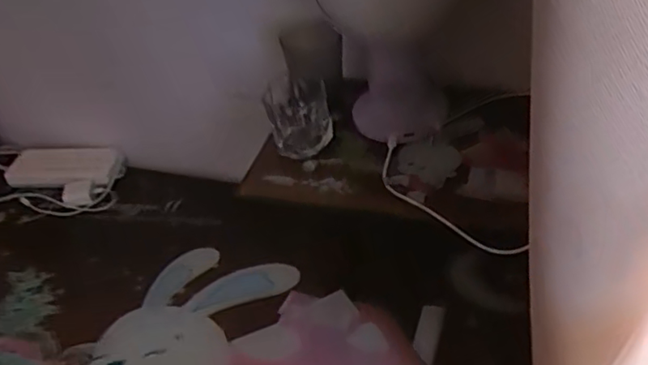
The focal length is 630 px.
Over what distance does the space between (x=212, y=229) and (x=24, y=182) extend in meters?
0.372

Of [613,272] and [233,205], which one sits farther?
[233,205]

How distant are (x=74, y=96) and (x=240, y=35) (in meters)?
0.388

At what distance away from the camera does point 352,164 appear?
0.695 m

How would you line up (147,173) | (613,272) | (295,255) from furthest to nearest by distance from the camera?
(147,173), (295,255), (613,272)

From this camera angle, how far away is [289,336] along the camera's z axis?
2.638 ft

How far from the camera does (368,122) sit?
79.8 cm

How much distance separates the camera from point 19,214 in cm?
103.8

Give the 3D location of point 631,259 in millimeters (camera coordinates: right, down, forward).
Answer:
(180, 45, 361)

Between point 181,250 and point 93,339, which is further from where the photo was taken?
point 181,250

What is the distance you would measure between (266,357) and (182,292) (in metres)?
0.153

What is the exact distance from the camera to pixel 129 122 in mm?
1028

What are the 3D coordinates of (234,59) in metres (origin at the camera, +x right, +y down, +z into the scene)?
(-0.116, -0.159, 0.822)

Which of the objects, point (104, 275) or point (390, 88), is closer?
point (390, 88)

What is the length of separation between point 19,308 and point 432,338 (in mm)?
567

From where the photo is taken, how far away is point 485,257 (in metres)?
0.796

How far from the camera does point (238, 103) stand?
913mm

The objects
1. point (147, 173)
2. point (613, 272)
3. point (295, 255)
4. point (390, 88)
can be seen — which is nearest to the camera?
point (613, 272)

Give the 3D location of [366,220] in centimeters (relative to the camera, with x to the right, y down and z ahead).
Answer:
(5.4, 4.8, 79.8)

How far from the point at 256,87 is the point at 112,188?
0.363 m

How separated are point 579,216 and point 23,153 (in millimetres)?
1012

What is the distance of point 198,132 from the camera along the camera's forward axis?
994mm

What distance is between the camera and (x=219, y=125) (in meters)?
0.968
